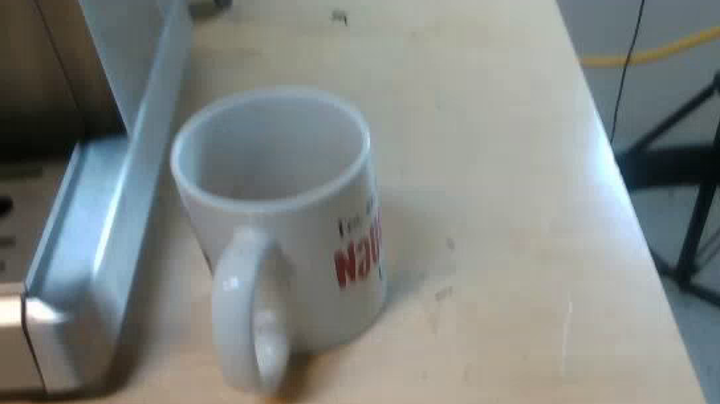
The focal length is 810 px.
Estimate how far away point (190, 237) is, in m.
0.44
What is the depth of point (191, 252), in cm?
43.3
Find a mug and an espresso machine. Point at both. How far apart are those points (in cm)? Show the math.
Mug: pixel (285, 229), depth ≈ 32.0 cm
Espresso machine: pixel (80, 249), depth ≈ 35.9 cm
Offset across the image ≈ 9.7 cm
Depth offset = 35.9 - 32.0 = 3.9 cm
Straight-line distance = sqrt(offset across the image^2 + depth offset^2) = sqrt(9.7^2 + 3.9^2) = 10.5 cm
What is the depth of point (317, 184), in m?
0.39
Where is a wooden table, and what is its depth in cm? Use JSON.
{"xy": [517, 368], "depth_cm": 37.6}
